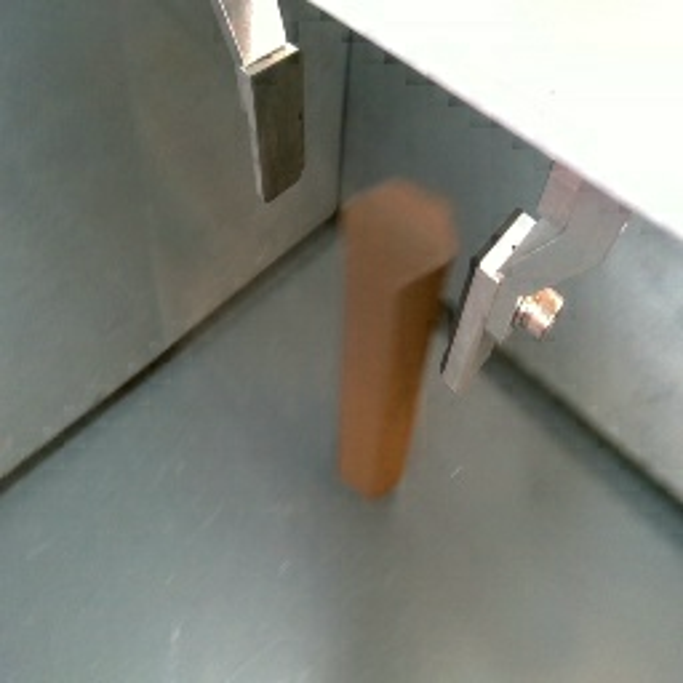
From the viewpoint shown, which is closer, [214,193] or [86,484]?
[86,484]

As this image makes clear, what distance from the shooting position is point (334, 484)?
0.187 meters

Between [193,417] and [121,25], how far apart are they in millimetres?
144

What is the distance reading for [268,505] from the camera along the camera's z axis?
181 millimetres

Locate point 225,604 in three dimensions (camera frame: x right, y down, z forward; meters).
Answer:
(-0.042, 0.076, 0.162)

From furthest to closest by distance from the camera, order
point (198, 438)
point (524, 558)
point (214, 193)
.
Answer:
point (214, 193), point (198, 438), point (524, 558)

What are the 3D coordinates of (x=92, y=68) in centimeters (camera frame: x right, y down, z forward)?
(-11.1, -9.6, 19.1)

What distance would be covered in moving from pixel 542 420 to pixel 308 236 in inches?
5.99

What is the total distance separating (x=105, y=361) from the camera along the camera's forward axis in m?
0.197

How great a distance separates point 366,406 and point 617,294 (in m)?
0.130

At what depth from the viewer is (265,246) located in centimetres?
24.0

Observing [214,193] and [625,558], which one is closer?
[625,558]

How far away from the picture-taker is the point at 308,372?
216mm

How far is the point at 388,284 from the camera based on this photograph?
10.6 centimetres

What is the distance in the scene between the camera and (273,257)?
244 millimetres

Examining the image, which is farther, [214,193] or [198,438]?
[214,193]

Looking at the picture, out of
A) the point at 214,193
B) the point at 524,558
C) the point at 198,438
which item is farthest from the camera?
the point at 214,193

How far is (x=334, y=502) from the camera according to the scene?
0.600 ft

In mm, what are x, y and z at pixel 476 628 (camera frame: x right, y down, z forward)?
(55, 82, 159)

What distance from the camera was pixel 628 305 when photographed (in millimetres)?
185

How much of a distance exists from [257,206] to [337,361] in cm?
8.1

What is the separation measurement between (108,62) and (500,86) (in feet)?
0.632

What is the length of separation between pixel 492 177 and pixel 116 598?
0.743ft
